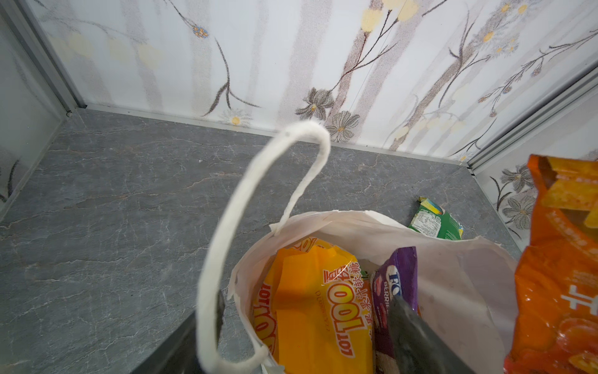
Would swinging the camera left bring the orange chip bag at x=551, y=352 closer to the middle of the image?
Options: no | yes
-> no
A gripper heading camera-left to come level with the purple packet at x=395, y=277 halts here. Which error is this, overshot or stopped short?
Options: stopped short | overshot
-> overshot
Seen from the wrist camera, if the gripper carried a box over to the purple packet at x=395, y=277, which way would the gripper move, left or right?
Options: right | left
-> right
